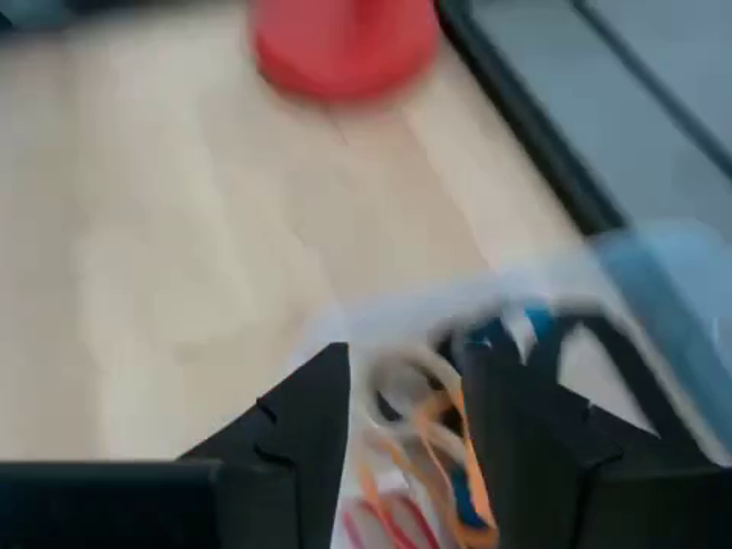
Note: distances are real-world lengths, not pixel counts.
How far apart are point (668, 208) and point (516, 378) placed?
1.495 m

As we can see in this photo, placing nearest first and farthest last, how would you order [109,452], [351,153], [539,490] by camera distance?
[539,490] < [109,452] < [351,153]

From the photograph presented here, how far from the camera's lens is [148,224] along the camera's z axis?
307 millimetres

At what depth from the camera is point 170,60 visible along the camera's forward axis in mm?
378

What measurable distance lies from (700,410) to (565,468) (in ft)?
0.803

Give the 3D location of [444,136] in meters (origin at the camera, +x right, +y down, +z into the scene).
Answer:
(0.055, -0.097, 0.346)

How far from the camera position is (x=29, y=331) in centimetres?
27.2

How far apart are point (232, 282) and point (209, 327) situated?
3.0 centimetres

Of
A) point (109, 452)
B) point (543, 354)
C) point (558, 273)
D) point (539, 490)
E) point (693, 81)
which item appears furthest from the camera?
point (693, 81)

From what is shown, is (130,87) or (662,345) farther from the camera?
(130,87)

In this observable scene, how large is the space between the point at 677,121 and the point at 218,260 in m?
1.635

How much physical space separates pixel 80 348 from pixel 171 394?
0.061 meters

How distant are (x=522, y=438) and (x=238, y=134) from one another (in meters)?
0.316

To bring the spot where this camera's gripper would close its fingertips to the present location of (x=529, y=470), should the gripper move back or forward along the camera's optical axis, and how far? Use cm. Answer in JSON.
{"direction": "back", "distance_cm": 3.5}

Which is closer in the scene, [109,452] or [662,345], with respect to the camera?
[109,452]

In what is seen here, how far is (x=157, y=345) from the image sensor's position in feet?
0.887

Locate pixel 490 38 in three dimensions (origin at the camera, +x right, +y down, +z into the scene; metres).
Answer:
(0.093, -0.177, 0.371)

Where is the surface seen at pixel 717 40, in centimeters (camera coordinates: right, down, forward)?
(117.9, -78.6, 166.5)

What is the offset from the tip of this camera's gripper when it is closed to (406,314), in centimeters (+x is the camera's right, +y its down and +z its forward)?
(1.5, 0.4, 17.3)

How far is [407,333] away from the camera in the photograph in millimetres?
276

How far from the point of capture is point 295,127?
34.8cm

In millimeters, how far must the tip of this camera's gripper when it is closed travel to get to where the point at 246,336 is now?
182

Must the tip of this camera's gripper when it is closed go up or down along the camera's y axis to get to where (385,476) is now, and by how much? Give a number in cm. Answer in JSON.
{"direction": "down", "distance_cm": 7.8}

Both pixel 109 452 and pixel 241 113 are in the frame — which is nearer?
pixel 109 452

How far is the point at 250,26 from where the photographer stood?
366mm

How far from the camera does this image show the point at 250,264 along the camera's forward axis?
296 millimetres

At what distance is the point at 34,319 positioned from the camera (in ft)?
0.904
